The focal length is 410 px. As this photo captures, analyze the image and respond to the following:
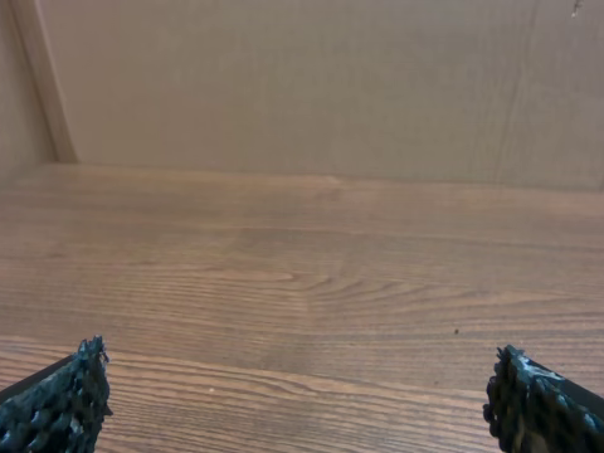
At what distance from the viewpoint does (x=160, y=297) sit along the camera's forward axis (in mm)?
384

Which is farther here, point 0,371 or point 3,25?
point 3,25

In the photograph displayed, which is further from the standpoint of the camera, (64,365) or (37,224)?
(37,224)

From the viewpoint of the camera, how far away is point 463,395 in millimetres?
283

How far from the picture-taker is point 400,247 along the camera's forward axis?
45.0 centimetres

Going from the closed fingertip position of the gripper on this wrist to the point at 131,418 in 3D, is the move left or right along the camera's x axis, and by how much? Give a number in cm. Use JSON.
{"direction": "left", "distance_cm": 11.4}

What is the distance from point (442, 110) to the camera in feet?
1.805

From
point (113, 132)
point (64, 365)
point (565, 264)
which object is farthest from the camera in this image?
point (113, 132)

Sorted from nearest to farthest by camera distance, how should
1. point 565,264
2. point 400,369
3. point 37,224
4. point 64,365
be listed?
point 64,365
point 400,369
point 565,264
point 37,224

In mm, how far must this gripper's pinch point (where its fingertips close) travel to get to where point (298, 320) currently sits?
263

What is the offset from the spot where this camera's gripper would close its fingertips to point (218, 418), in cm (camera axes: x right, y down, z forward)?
(-5.6, 9.5, 17.8)

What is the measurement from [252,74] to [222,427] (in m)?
0.457

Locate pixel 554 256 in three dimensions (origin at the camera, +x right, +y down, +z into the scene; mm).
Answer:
(267, 31, 429)

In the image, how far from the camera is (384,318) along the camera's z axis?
1.158ft

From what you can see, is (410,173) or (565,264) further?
(410,173)

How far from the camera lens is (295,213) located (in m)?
0.523

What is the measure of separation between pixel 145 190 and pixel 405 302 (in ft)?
1.346

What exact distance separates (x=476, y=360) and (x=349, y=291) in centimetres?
12.4

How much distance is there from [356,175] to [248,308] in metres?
0.316

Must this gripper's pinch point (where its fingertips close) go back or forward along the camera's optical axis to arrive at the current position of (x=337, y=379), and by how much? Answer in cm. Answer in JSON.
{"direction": "forward", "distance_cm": 20.3}

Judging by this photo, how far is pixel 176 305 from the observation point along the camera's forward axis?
37.4 cm

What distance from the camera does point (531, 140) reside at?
55.1cm

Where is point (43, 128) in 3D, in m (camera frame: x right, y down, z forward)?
(-0.425, -0.160, 0.669)

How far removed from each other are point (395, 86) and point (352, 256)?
25.5cm

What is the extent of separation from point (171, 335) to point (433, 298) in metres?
0.232

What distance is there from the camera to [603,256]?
0.424m

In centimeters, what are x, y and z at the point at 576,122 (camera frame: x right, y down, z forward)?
(36.1, -13.7, 53.0)
